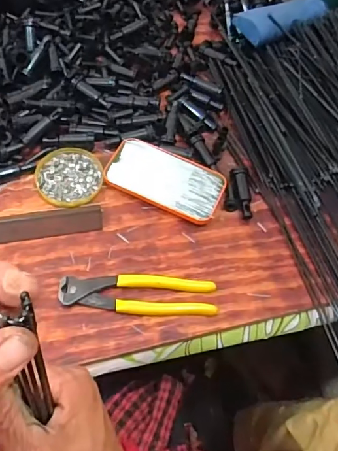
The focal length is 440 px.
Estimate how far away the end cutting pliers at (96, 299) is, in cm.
47.2
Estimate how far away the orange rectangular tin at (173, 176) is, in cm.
55.4
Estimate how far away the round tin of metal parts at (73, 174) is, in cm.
56.0
